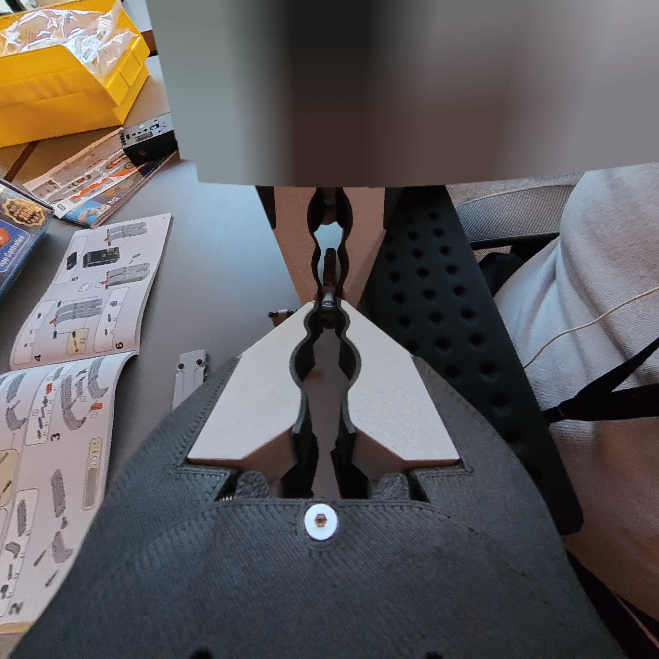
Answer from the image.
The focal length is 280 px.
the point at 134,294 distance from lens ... 274mm
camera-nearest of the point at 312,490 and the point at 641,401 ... the point at 641,401
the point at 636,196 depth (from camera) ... 158mm
